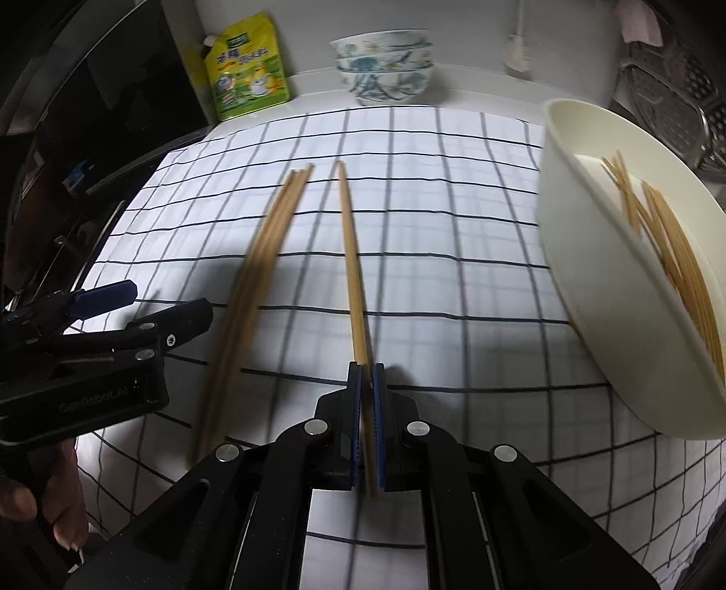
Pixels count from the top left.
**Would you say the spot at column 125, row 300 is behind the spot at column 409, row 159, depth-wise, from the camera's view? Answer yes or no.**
No

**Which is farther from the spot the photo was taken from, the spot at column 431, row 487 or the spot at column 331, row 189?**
The spot at column 331, row 189

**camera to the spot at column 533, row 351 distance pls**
130 mm

